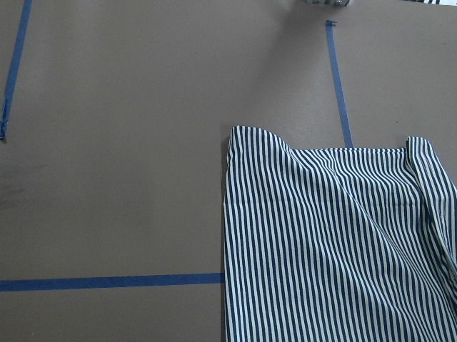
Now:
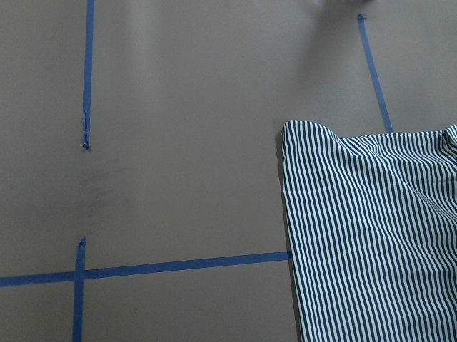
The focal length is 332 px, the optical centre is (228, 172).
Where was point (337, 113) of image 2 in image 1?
[293, 122]
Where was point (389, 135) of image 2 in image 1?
[347, 149]
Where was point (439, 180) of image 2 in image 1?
[396, 203]
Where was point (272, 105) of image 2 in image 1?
[222, 107]
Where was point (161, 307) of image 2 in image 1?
[62, 330]
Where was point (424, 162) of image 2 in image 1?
[382, 182]
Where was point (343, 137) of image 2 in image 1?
[296, 149]
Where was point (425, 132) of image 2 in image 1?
[386, 150]
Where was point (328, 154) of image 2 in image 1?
[276, 166]
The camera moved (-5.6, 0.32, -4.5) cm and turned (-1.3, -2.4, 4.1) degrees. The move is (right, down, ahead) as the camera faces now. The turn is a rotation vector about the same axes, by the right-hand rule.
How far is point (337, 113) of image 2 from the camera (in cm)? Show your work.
In image 1: (293, 122)
Lens distortion: small
Corrected for the turn = (293, 122) rotated by (1.3, 2.4, -4.1) degrees = (304, 109)
Disparity in x = 304 - 337 = -33 px
Pixels from centre = 304 - 228 = 76 px
Depth = (focal length * move right - pixels from centre * move ahead) / disparity = (332 * (-5.6) - 76 * (-4.5)) / (-33) = (-1859.2 - (-342)) / (-33) = -1517.2 / (-33) = 46.0 cm
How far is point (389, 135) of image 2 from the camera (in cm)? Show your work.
In image 1: (347, 149)
Lens distortion: small
Corrected for the turn = (347, 149) rotated by (1.3, 2.4, -4.1) degrees = (361, 132)
Disparity in x = 361 - 389 = -28 px
Pixels from centre = 361 - 228 = 133 px
Depth = (focal length * move right - pixels from centre * move ahead) / disparity = (332 * (-5.6) - 133 * (-4.5)) / (-28) = (-1859.2 - (-598.5)) / (-28) = -1260.7 / (-28) = 45.0 cm
